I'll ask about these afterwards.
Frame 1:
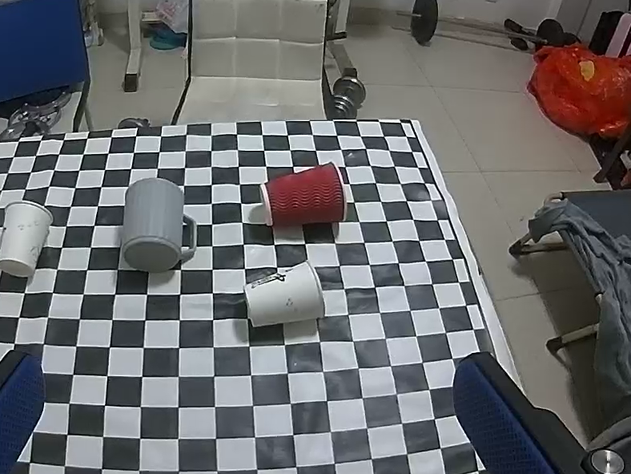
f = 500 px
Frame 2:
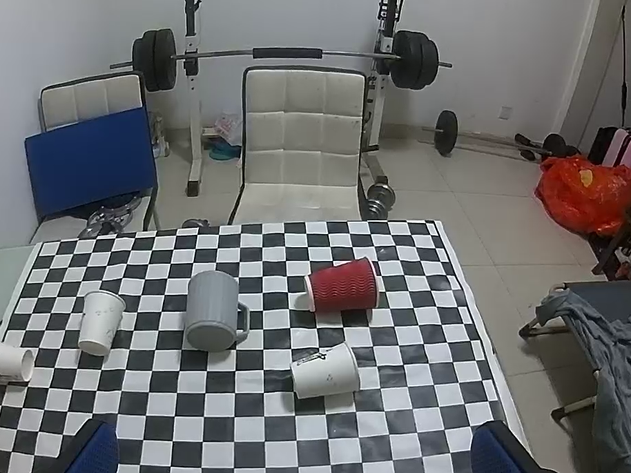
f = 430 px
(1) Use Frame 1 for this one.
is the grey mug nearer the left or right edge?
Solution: left
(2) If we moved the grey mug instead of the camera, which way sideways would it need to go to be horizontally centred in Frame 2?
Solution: right
